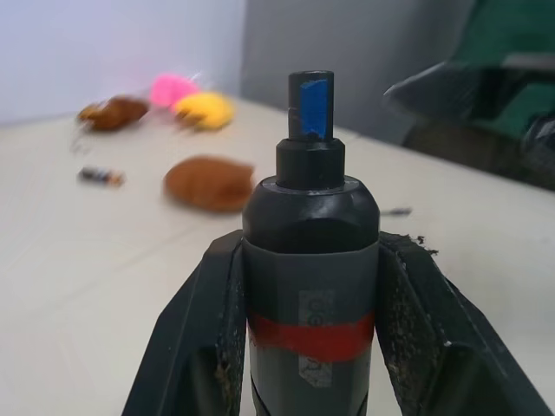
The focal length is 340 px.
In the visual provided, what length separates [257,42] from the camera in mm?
845

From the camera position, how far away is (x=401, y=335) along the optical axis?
0.234 feet

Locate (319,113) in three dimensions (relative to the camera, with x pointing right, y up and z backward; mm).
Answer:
(9, 21, -75)

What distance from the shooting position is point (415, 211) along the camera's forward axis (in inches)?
16.64

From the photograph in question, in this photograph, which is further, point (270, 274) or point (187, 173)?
point (187, 173)

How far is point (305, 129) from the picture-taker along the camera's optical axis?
76mm

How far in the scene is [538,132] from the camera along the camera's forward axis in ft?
0.500

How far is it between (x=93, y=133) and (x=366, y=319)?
569mm

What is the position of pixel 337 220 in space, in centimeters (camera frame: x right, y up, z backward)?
(1.3, -0.2, -7.4)

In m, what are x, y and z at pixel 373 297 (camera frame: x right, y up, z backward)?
(0.023, -0.022, -0.083)

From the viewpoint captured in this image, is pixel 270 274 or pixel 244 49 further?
pixel 244 49

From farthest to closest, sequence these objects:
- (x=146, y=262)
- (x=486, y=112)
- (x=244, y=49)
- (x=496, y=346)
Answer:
(x=244, y=49)
(x=146, y=262)
(x=486, y=112)
(x=496, y=346)

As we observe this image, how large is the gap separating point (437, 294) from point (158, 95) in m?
0.684

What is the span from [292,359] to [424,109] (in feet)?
0.429

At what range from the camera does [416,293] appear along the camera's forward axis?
0.067m

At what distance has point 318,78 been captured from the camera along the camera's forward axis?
0.241ft

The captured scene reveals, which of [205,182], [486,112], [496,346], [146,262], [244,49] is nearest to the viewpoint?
[496,346]

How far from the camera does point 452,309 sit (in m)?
0.063

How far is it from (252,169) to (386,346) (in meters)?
0.326

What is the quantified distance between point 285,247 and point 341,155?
2.5cm

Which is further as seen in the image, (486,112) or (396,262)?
(486,112)

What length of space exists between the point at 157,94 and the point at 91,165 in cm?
26.9

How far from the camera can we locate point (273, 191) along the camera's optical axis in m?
0.080
